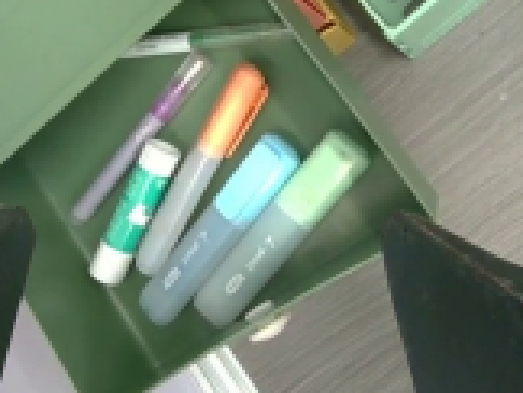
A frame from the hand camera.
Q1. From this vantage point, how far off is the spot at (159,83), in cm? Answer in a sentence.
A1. Looking through the camera, the spot at (159,83) is about 31.4 cm away.

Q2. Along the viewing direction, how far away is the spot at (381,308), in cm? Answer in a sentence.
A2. The spot at (381,308) has a depth from the camera of 44.0 cm.

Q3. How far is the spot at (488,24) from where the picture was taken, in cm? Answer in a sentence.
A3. The distance from the camera to the spot at (488,24) is 39.9 cm.

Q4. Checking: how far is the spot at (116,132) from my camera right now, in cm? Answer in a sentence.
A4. From where the picture was taken, the spot at (116,132) is about 32.8 cm away.

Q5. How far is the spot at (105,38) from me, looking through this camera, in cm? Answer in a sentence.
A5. In camera coordinates, the spot at (105,38) has a depth of 24.9 cm.

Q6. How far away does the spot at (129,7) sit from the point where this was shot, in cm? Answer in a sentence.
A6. The image puts the spot at (129,7) at a depth of 24.3 cm.

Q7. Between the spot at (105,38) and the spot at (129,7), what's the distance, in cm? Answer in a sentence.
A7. Measured in 3D, the distance from the spot at (105,38) to the spot at (129,7) is 1.7 cm.

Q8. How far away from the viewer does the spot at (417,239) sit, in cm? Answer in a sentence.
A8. Along the camera's viewing axis, the spot at (417,239) is 12.9 cm out.

